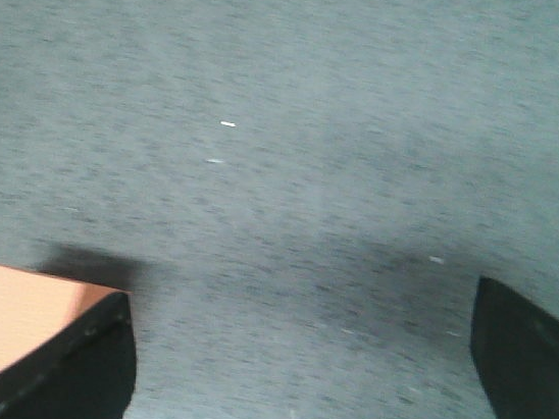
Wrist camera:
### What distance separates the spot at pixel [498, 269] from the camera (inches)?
I'd estimate 12 in.

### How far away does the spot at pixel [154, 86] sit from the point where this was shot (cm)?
The spot at pixel [154, 86] sits about 33 cm away.

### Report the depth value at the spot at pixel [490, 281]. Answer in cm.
Around 11 cm.

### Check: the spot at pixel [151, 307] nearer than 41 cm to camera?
yes

